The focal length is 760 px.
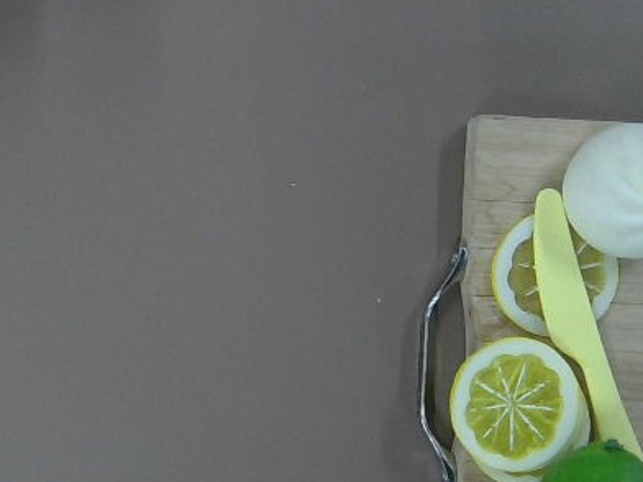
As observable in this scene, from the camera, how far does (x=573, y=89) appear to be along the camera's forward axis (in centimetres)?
38.7

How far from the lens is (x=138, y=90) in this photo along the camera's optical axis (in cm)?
36.1

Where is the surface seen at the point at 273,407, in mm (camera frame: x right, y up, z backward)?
(-23, -80, -368)

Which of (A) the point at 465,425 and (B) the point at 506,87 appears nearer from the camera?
(A) the point at 465,425

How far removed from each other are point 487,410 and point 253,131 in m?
0.167

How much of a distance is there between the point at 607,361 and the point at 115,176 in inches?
9.76

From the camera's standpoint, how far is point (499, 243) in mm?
367

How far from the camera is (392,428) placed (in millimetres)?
375

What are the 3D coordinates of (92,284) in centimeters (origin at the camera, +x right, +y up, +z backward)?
(-10.9, -2.1, -35.8)

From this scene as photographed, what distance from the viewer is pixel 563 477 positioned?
339 millimetres

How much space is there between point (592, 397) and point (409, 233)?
0.111 m

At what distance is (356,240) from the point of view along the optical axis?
14.71 inches

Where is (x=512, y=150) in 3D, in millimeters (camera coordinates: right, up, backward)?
(89, 43, -368)

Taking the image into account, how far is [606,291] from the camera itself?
37.0 cm

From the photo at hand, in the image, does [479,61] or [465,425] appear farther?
[479,61]

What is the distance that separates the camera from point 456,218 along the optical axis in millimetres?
379

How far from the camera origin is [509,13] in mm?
383

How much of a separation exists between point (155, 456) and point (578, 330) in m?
0.205

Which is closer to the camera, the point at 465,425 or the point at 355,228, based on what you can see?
the point at 465,425

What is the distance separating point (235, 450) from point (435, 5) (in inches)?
9.32

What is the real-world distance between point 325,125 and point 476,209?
8.1cm
